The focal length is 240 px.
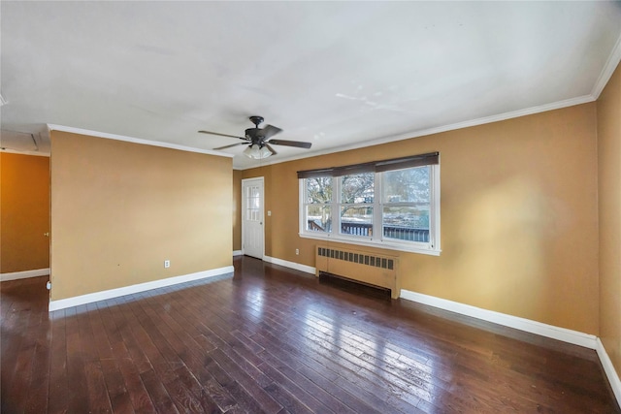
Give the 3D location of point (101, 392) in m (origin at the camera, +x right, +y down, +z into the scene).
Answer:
(-1.60, 1.42, 1.86)

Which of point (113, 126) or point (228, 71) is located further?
point (113, 126)

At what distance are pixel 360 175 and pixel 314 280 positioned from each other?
6.94 ft

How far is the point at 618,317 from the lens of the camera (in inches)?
73.4

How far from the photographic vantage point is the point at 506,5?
4.36 ft

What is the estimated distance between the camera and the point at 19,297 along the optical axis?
146 inches

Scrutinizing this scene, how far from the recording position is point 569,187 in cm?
251

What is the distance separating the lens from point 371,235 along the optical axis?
166 inches

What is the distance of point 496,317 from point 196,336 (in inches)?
137

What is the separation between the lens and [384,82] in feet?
7.06

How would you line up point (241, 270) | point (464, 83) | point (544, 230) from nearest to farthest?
point (464, 83)
point (544, 230)
point (241, 270)

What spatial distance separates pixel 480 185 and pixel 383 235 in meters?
1.54

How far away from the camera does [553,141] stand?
260 centimetres

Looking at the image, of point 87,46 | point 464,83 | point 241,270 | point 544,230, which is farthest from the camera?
point 241,270

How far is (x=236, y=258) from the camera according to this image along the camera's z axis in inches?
250

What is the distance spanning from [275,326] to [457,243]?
8.42 ft

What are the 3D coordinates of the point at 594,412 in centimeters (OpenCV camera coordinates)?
(196, 142, 168)

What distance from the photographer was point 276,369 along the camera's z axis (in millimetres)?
2105

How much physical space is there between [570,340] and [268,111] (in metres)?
4.01

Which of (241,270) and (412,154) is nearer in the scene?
(412,154)

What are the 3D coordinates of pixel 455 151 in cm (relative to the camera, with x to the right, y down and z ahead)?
(195, -74, 325)

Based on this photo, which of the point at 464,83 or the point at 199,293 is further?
the point at 199,293

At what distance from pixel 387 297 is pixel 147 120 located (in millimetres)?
4170
